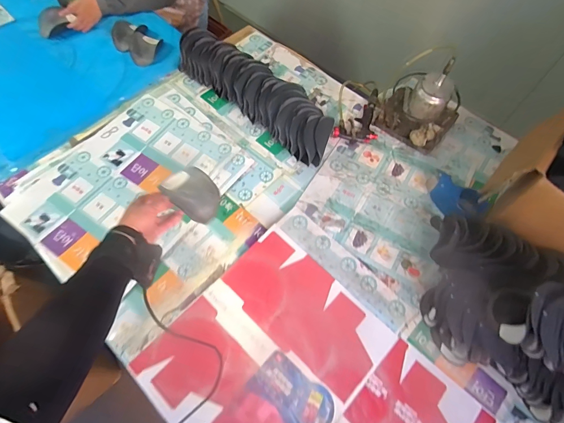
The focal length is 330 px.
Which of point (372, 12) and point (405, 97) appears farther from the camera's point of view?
point (372, 12)

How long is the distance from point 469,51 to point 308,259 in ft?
5.740

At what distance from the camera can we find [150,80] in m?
1.153

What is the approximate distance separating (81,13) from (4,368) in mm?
1331

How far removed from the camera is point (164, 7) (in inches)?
56.56

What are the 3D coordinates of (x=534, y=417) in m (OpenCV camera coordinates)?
(0.520, 0.425, 0.678)

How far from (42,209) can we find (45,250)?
0.419 feet

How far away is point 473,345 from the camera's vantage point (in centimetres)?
68.1

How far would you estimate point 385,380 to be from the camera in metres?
0.721

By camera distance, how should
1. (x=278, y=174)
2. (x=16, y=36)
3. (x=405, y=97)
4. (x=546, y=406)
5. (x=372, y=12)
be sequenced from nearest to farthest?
(x=546, y=406) → (x=278, y=174) → (x=405, y=97) → (x=16, y=36) → (x=372, y=12)

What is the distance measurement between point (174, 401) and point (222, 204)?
1.568ft

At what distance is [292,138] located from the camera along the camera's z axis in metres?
0.931

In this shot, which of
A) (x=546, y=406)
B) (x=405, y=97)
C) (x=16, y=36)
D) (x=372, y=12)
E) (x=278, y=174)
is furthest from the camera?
(x=372, y=12)

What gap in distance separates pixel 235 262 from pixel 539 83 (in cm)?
175.8

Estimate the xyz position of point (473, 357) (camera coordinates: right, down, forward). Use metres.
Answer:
(0.405, 0.309, 0.696)

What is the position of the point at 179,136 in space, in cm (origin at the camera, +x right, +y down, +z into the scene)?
(-31.9, -23.6, 102.7)

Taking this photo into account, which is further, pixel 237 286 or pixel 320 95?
pixel 320 95

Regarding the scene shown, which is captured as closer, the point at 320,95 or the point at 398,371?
the point at 398,371

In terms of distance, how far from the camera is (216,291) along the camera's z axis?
31.33 inches

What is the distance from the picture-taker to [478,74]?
6.069 feet

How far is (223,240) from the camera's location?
33.91 inches

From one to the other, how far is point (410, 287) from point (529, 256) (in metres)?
0.260

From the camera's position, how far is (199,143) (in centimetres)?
101.8
